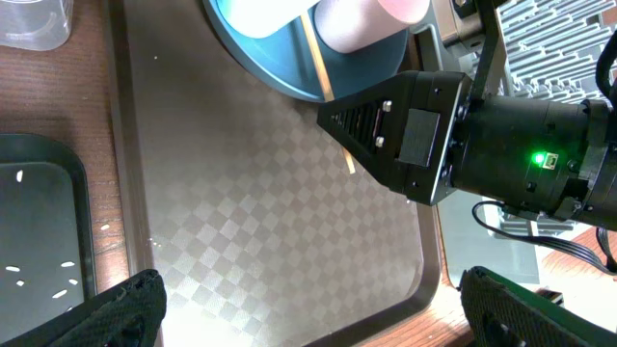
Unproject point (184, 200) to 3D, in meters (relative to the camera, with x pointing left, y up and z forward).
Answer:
(0.093, -0.020, 0.229)

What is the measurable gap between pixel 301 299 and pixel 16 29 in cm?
27.4

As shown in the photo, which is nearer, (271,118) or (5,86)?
(5,86)

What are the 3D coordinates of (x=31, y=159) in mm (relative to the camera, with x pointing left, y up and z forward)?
(169, 9, 187)

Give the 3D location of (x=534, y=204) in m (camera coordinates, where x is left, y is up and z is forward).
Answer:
(-0.110, -0.015, 0.152)

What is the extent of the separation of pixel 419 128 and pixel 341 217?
0.156 m

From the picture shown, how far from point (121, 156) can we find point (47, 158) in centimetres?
4.0

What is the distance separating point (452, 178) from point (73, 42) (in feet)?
0.829

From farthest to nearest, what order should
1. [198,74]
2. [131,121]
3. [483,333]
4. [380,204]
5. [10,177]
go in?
[380,204], [198,74], [131,121], [10,177], [483,333]

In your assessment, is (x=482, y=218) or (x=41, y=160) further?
(x=482, y=218)

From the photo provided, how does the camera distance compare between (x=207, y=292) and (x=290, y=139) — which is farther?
(x=290, y=139)

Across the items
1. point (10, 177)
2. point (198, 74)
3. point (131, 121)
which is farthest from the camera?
point (198, 74)

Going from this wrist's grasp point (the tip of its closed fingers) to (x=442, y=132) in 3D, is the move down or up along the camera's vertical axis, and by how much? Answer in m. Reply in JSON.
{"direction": "up", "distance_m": 0.054}

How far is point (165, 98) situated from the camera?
0.229 meters

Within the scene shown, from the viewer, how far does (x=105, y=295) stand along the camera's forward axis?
0.075 metres

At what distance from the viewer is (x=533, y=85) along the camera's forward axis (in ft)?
1.642

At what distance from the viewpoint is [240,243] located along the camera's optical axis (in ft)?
0.815

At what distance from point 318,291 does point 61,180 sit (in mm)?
211

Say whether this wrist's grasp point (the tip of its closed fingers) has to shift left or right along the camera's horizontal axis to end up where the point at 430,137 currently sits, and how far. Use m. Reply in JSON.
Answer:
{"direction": "right", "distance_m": 0.061}

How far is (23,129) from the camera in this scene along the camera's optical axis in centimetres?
18.7

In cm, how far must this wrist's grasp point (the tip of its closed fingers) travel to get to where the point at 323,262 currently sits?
19.8

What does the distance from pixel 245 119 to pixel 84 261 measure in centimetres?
14.9

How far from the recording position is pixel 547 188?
0.480ft

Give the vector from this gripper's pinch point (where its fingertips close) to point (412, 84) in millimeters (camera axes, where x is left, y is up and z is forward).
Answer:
(-55, 82, 72)

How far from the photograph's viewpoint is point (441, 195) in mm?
170

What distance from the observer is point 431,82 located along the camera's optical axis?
6.22 inches

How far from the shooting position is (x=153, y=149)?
0.728 feet
